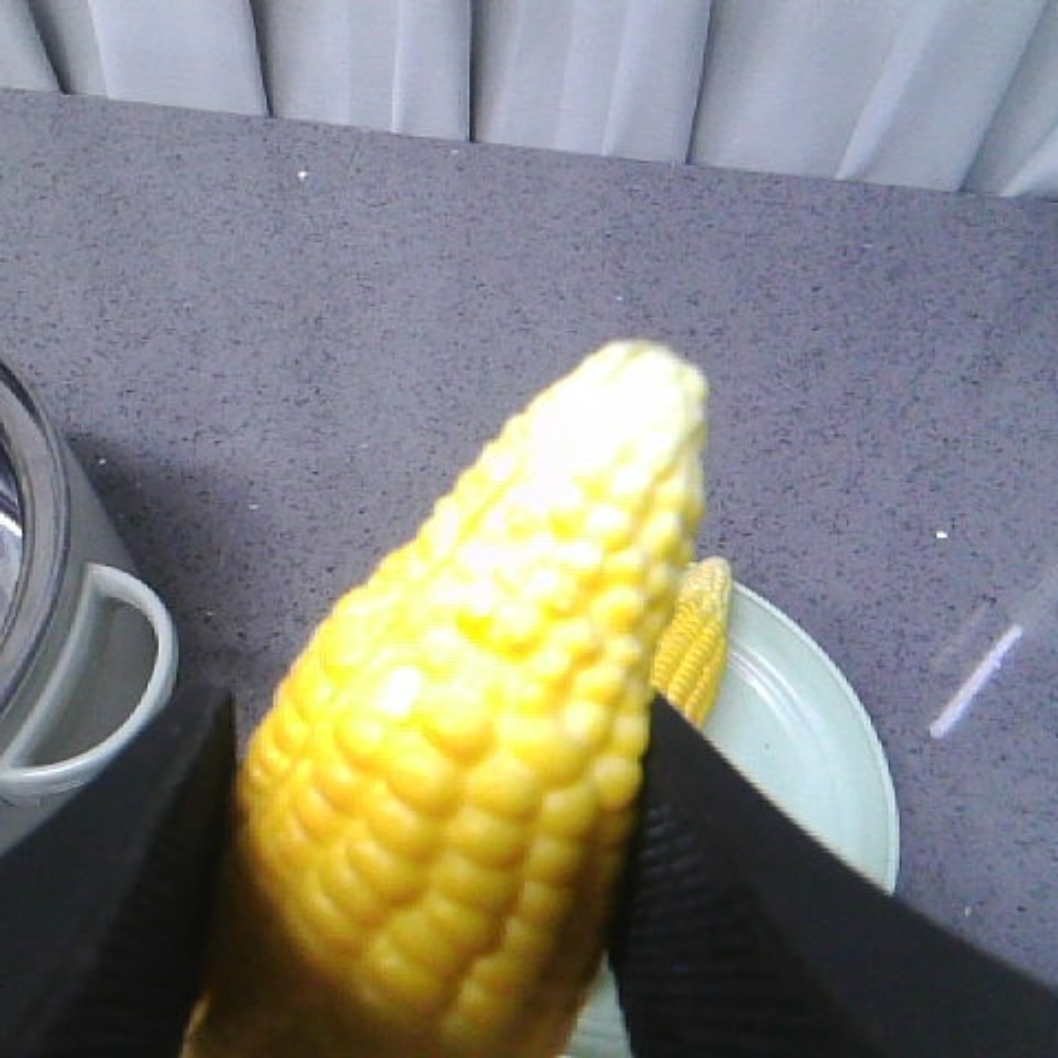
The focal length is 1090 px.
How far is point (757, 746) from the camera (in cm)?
42.3
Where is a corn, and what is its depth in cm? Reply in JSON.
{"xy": [439, 776], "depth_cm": 9.4}
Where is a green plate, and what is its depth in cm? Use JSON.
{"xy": [787, 721], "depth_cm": 42.6}
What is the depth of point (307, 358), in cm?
55.6
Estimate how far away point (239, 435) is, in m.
0.528
